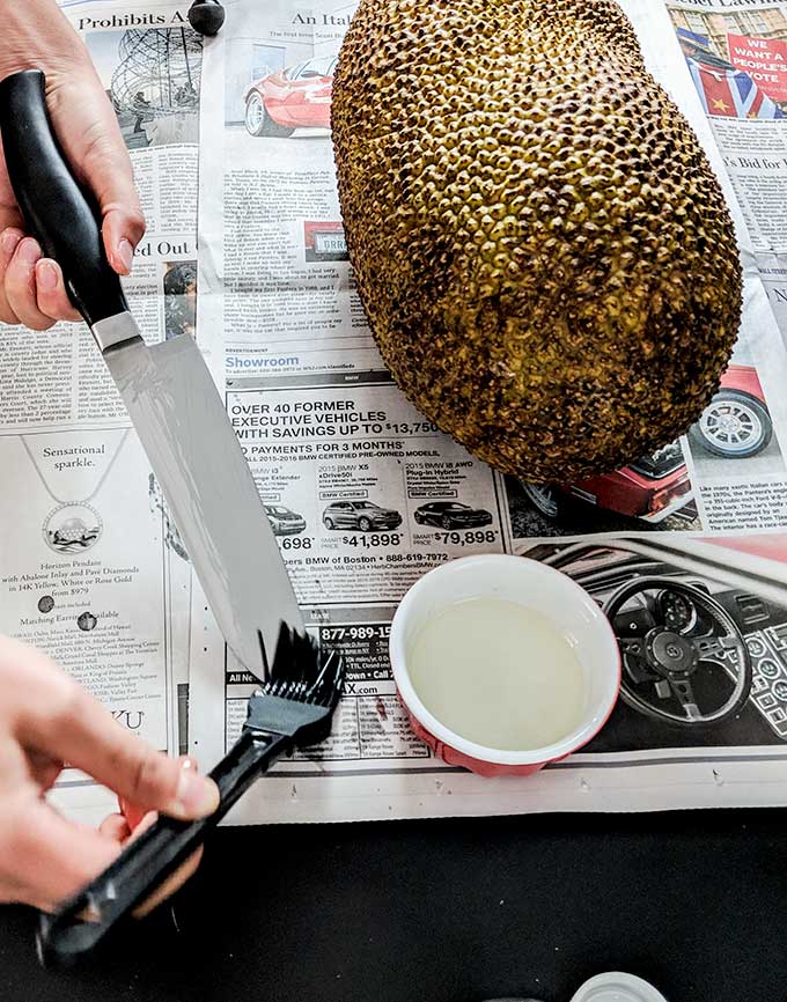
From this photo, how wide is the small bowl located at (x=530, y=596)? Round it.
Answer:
Around 0.09m, I'd say.
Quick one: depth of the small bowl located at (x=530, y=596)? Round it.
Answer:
Roughly 0.58m from the viewpoint.
